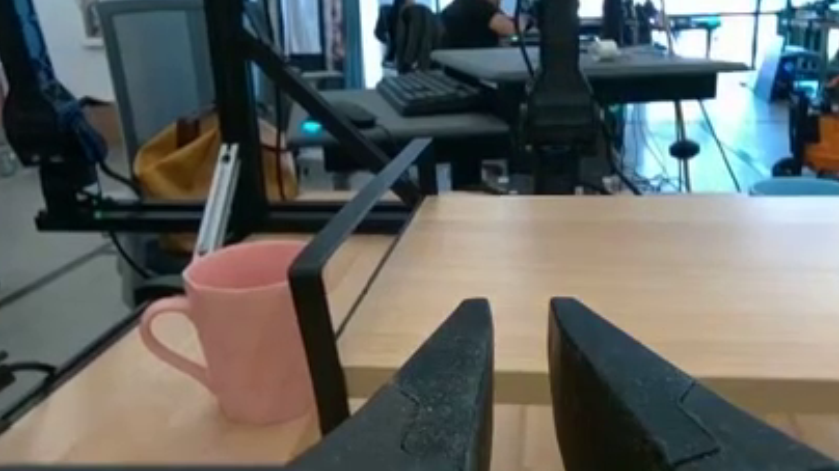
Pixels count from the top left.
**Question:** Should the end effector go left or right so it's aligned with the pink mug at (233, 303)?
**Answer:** Pretty sure it's left.

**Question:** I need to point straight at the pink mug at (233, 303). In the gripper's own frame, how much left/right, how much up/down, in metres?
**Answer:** Shift 0.151 m left and 0.142 m down.

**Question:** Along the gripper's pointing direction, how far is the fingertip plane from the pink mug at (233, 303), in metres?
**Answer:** Around 0.264 m forward.

